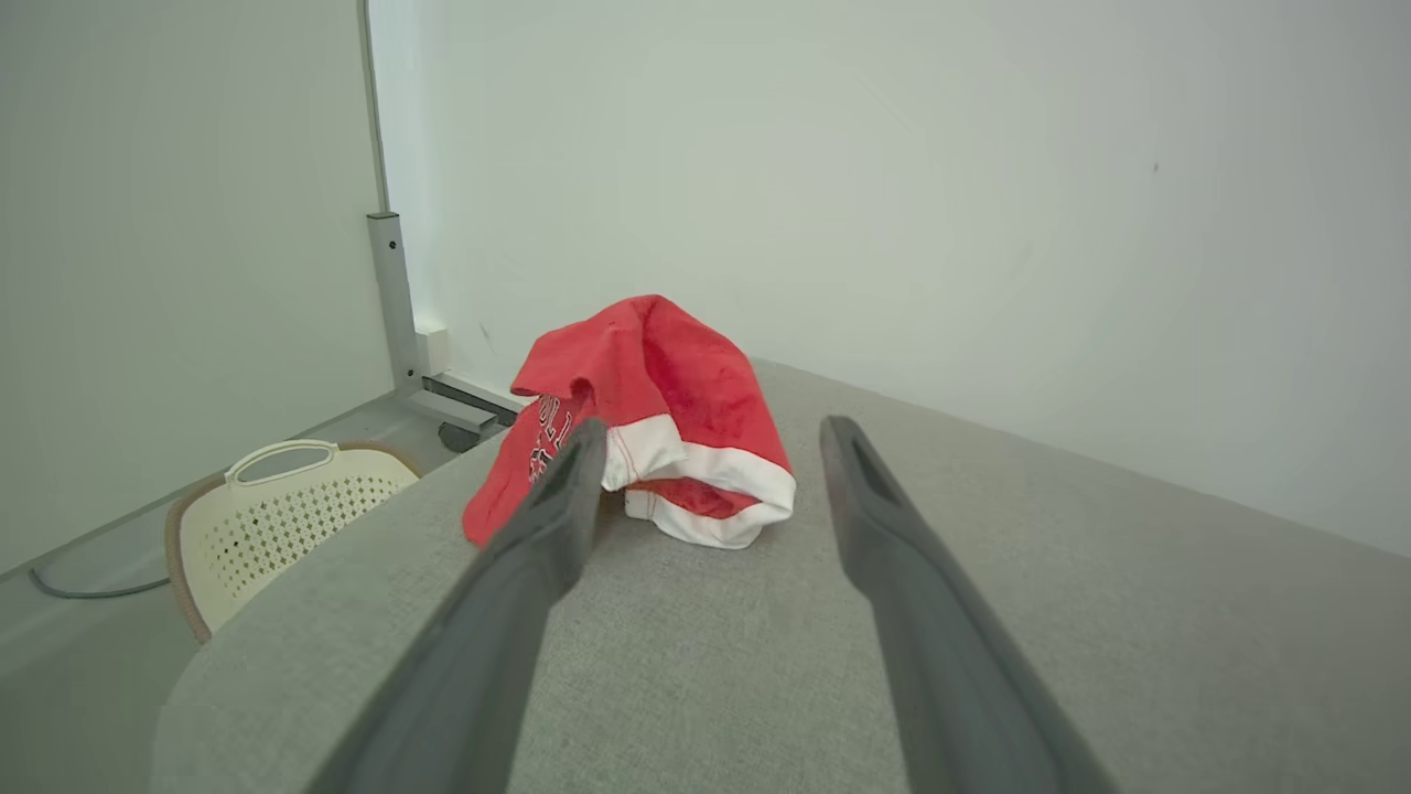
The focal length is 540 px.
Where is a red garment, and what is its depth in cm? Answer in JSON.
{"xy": [634, 367], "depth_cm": 26.4}
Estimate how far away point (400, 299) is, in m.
0.92
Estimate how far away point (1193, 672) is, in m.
0.25
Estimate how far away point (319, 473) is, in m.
0.72
